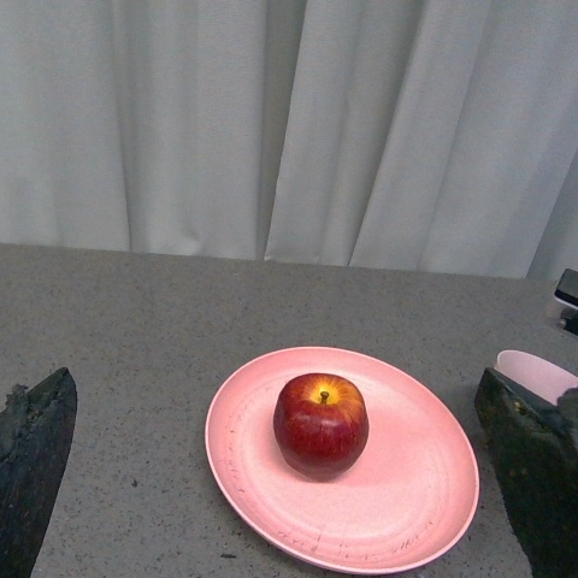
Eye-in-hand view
If the gripper must avoid moving toward the apple, should it shift left or right in the camera image?
left

The plate at pixel (400, 508) would vanish from the frame earliest under a pan in which direction, right or left?
left

